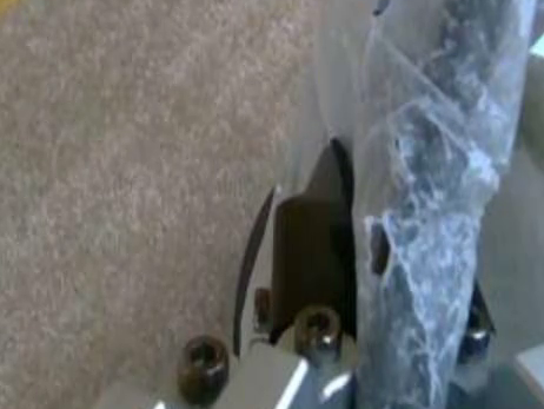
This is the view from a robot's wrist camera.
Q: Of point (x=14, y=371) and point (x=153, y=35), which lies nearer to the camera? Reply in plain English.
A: point (x=14, y=371)
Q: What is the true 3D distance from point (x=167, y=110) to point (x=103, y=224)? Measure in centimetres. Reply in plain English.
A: 8 centimetres or so.
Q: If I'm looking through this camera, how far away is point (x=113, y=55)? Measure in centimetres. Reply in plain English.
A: Roughly 42 centimetres from the viewpoint.
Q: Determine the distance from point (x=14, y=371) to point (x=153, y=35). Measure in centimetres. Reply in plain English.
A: Roughly 20 centimetres.
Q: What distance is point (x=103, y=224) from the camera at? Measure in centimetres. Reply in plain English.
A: The camera is 39 centimetres from point (x=103, y=224).
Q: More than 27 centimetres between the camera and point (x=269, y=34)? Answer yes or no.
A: yes
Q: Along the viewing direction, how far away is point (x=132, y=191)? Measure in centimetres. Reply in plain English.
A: It's roughly 40 centimetres from the lens.
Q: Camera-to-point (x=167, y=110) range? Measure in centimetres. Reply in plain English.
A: Approximately 42 centimetres.
